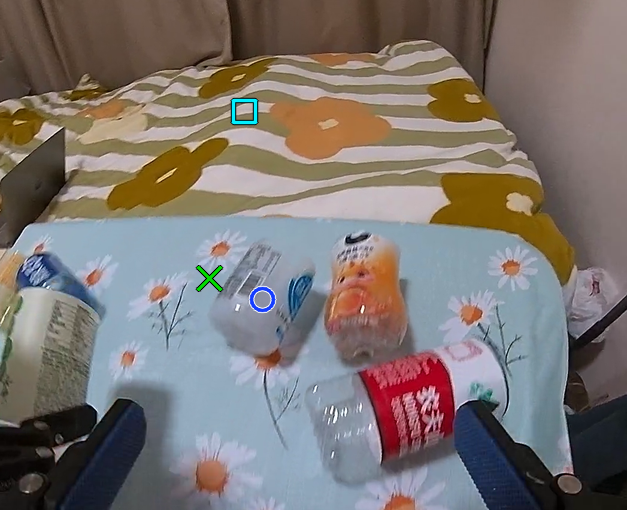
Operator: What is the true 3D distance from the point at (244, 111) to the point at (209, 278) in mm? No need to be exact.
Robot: around 672 mm
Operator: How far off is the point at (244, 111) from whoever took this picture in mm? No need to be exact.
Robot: around 886 mm
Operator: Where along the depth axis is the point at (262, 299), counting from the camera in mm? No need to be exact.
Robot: around 256 mm
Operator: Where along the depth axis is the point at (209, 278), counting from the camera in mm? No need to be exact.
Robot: around 346 mm
